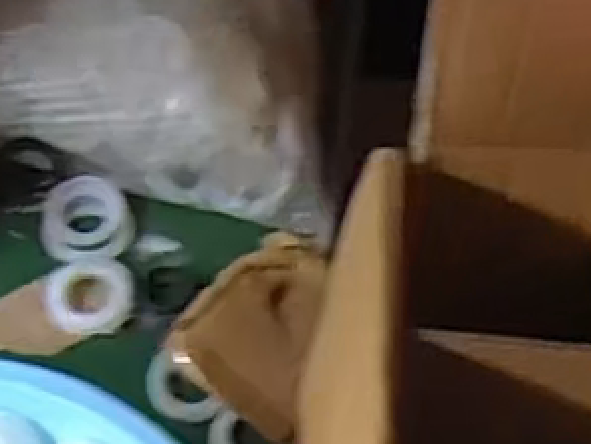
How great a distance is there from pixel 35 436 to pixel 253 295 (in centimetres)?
23.3

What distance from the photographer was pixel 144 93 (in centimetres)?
86.6

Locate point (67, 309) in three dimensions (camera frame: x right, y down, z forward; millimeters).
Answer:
(-168, 65, 821)

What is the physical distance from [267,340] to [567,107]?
0.297m

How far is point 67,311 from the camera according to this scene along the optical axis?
0.820 meters

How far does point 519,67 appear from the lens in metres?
0.556

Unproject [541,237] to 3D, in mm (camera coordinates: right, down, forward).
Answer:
(143, 8, 673)

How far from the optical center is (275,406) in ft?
2.465

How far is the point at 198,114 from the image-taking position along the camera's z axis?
0.860m

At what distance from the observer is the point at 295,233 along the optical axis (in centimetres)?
87.8

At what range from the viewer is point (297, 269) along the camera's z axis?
2.755 ft

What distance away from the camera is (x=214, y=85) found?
853 millimetres

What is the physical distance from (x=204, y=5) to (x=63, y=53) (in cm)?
11.6

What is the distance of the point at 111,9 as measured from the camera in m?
0.887

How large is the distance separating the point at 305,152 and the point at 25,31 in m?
0.241

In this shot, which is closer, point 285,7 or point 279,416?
point 279,416

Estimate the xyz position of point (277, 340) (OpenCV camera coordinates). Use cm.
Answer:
(-1.3, 8.3, 79.4)

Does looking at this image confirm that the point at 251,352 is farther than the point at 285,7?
No

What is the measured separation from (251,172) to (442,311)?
0.835 feet

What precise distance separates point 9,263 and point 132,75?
7.14 inches
